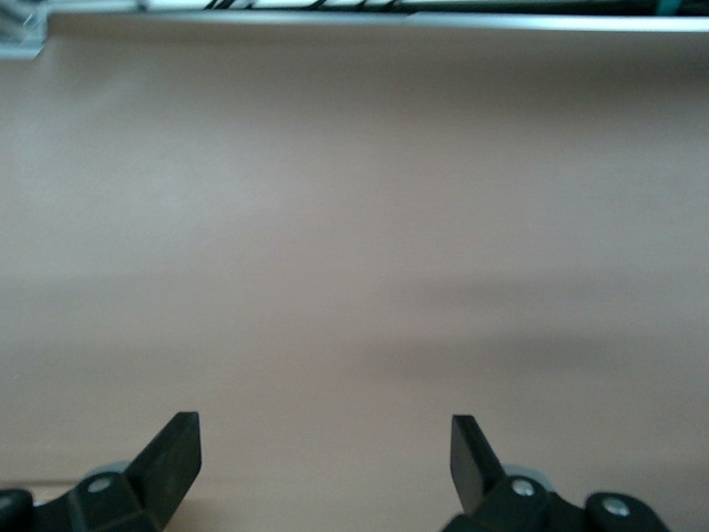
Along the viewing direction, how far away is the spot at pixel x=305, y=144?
Its depth is about 47.8 centimeters.

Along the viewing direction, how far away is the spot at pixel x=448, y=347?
Its depth is about 50.0 centimeters.

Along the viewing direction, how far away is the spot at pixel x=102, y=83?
Its depth is about 47.1 centimeters.

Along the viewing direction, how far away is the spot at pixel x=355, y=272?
Its depth is about 49.1 centimeters.

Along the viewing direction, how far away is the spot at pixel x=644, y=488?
Its depth is about 51.5 centimeters.

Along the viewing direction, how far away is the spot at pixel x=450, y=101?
Its depth is about 47.3 centimeters.

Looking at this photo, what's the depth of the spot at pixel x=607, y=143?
Approximately 47.7 centimeters.

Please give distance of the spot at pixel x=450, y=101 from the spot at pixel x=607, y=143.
18.4 centimeters or so.

